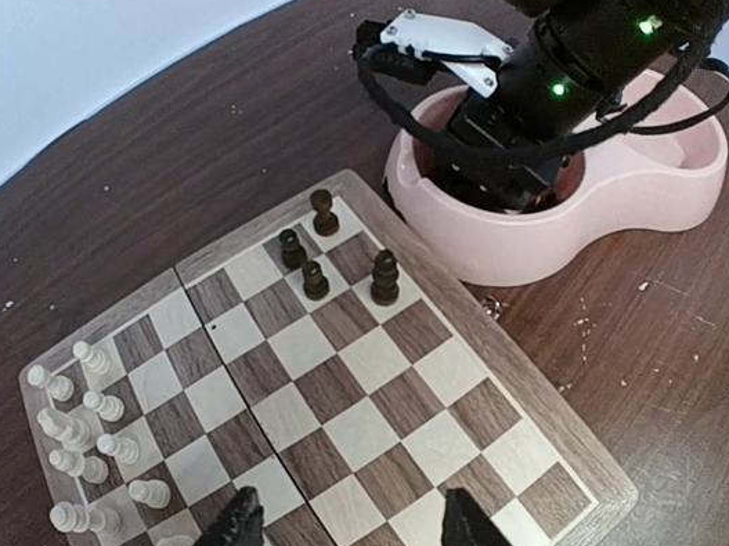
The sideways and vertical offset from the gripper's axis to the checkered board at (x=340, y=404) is 0.01 m left and 0.08 m down.
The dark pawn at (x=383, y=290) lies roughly 0.18 m from the fingertips.
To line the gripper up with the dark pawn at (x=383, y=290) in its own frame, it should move 0.02 m right and 0.03 m down.
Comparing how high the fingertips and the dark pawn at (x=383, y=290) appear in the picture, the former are lower.
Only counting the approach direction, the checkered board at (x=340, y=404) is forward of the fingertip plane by 0.13 m.
